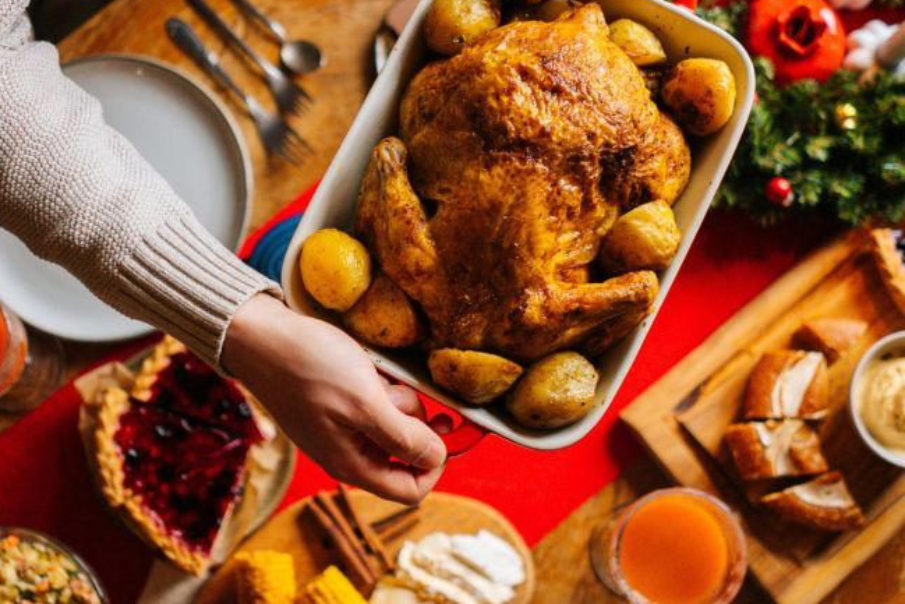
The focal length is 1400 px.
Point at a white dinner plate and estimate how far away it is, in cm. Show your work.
Pixel: (169, 149)
Edge pixels: (18, 314), (211, 96)
Apparent size = √((211 − 18)² + (314 − 96)²) = 291 px
Real size ≈ 26.6 cm
Depth = focal length × real size ÷ apparent size = 1400 × 26.6 ÷ 291 = 128.0 cm
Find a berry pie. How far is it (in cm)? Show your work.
Pixel: (177, 452)
Edge pixels: (175, 341), (180, 567)
Apparent size = √((180 − 175)² + (567 − 341)²) = 226 px
Real size ≈ 19.8 cm
Depth = focal length × real size ÷ apparent size = 1400 × 19.8 ÷ 226 = 122.7 cm
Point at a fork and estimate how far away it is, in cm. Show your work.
Pixel: (255, 110)
Edge pixels: (168, 20), (301, 159)
Apparent size = √((301 − 168)² + (159 − 20)²) = 192 px
Real size ≈ 17.9 cm
Depth = focal length × real size ÷ apparent size = 1400 × 17.9 ÷ 192 = 130.5 cm
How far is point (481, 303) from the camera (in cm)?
99.9
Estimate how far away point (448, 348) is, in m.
1.002
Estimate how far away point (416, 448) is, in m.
0.991
